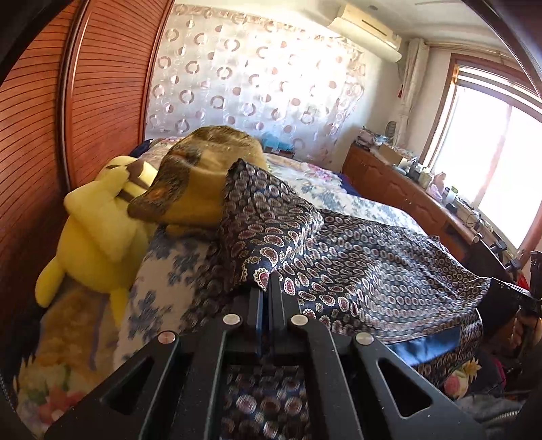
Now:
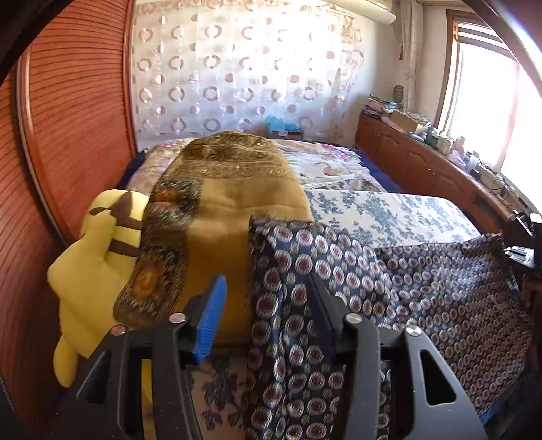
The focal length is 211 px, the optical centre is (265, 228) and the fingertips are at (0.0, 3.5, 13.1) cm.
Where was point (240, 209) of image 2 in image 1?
[224, 168]
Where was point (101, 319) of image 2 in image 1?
[104, 234]
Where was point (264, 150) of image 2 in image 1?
[248, 142]
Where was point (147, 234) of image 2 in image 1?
[163, 170]
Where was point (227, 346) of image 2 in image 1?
[200, 227]
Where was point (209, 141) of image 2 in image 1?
[212, 130]
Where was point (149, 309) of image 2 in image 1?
[156, 202]
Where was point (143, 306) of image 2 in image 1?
[152, 202]
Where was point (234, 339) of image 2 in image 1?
[208, 224]
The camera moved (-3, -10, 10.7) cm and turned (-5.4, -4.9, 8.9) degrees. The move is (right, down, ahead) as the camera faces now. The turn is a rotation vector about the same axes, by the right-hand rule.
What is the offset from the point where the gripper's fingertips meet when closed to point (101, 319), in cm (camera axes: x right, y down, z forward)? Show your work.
Match in image 1: (104, 234)
Lens distortion: too large to triangulate
Depth ≈ 20.4 cm
Right of the camera ≈ -23.0 cm
Down from the camera ≈ 12.7 cm
From the fingertips = (right, down, depth) − fingertips = (-23.0, 12.7, 20.4) − (0.0, 3.5, 13.1) = (-23.0, 9.2, 7.3) cm
Between the fingers? no
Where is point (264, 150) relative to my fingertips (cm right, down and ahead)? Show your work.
Match in image 1: (248, 142)
Lens distortion: too large to triangulate
Depth ≈ 29.2 cm
Right of the camera ≈ -0.2 cm
Down from the camera ≈ -11.3 cm
From the fingertips = (right, down, depth) − fingertips = (-0.2, -11.3, 29.2) − (0.0, 3.5, 13.1) = (-0.2, -14.8, 16.1) cm
Between the fingers? no
